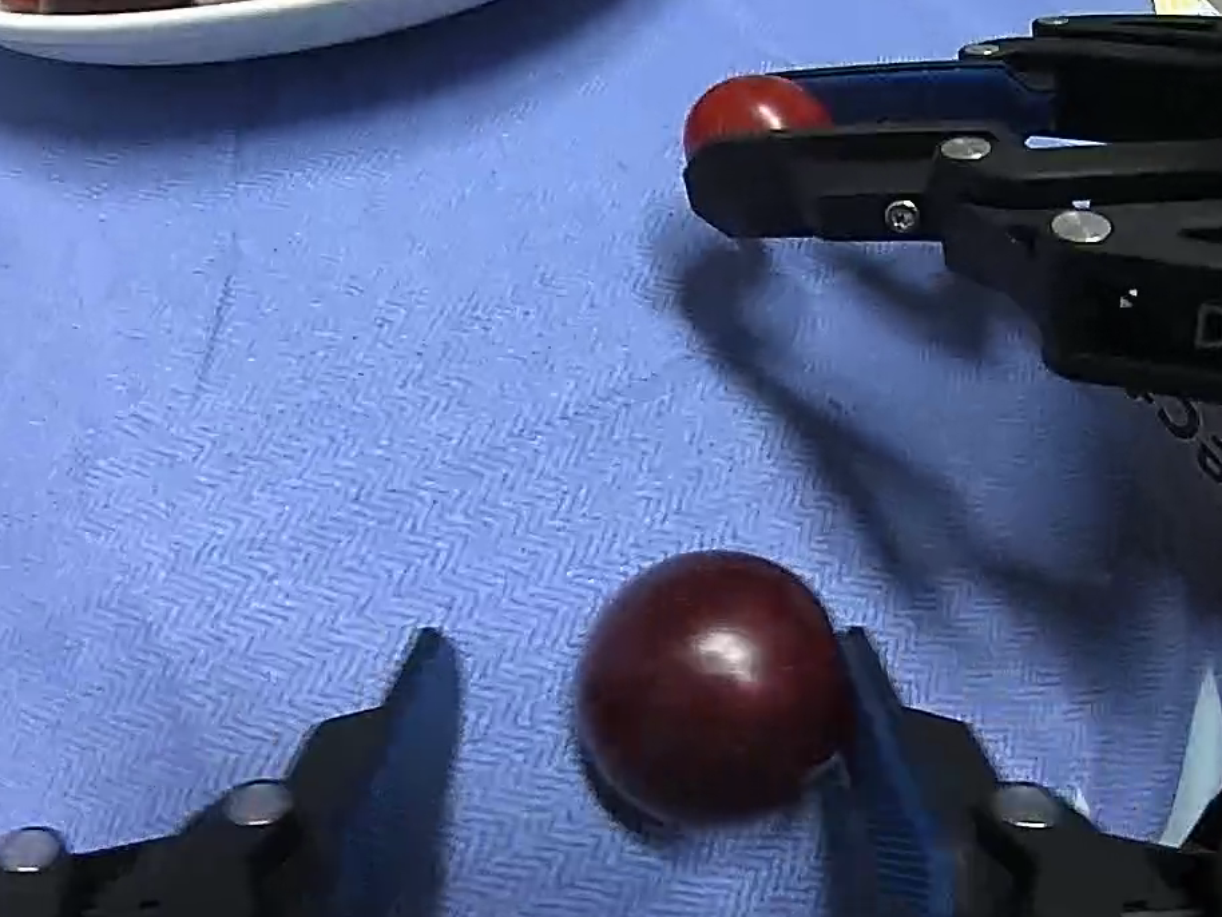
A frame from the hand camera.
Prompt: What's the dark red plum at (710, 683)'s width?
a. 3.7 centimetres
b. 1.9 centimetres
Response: a

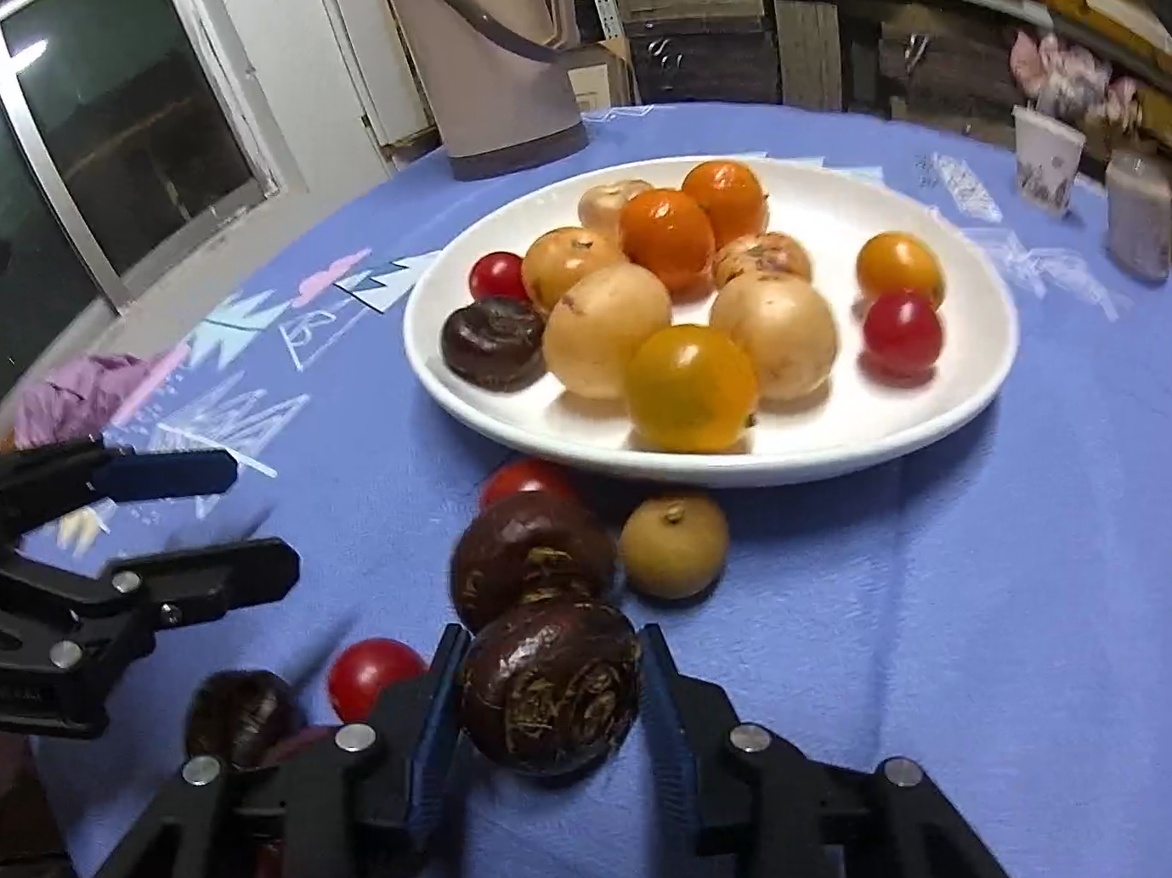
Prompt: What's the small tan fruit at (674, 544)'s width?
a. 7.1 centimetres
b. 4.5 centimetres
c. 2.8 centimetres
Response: c

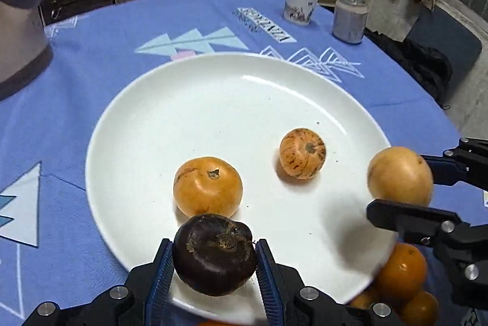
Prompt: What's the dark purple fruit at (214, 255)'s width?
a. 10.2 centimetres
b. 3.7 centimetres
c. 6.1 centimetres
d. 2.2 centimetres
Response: b

